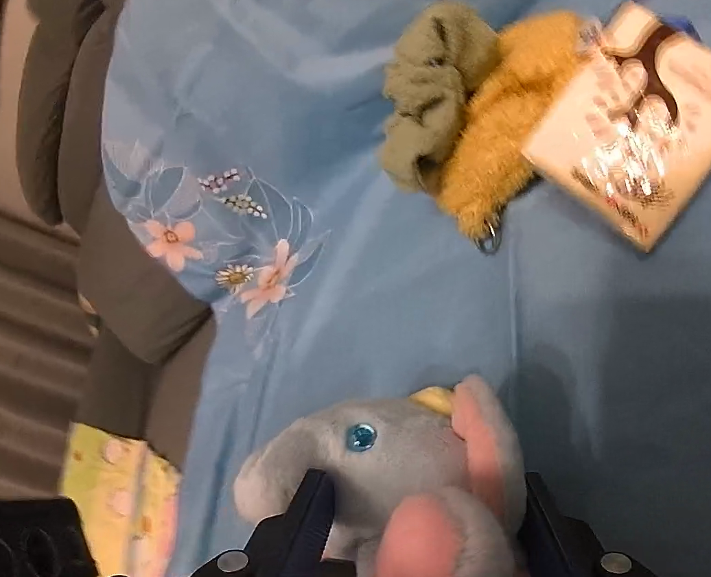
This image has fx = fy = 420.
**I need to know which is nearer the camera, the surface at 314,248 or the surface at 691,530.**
surface at 691,530

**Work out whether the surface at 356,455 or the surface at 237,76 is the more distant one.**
surface at 237,76

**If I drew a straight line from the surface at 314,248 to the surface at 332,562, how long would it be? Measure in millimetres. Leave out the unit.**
333

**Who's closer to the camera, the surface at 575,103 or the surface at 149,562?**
surface at 575,103

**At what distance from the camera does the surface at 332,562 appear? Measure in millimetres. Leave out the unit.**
96

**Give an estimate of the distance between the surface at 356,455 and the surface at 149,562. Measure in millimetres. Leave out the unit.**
617

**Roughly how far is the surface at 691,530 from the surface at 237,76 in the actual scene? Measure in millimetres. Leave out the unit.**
430

